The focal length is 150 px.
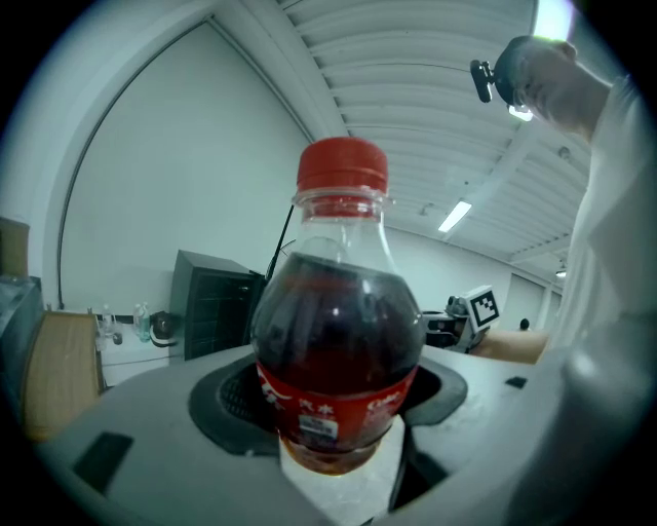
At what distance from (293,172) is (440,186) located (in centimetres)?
224.9

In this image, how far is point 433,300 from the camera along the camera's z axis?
334.3 centimetres

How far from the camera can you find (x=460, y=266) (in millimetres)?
3298

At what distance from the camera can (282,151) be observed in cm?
137.6

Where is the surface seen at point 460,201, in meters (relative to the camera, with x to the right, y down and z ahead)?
(1.763, -0.833, 1.655)

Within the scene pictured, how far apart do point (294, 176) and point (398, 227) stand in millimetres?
3272

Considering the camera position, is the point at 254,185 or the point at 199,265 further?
the point at 254,185

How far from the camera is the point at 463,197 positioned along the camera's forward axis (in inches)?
78.03

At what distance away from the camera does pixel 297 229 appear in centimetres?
197.0

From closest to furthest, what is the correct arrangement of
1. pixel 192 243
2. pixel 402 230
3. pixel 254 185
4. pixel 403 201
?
1. pixel 192 243
2. pixel 254 185
3. pixel 403 201
4. pixel 402 230

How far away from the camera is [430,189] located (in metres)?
2.225

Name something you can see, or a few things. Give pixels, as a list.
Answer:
- cola bottle (337,339)

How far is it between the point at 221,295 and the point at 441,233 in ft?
14.628

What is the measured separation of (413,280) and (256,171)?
12.840 feet

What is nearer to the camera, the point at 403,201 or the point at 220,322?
the point at 220,322

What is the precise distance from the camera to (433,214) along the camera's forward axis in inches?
114.05

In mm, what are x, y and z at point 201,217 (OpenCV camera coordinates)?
(-962, -343, 937)

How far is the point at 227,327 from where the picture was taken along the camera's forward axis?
0.921 meters
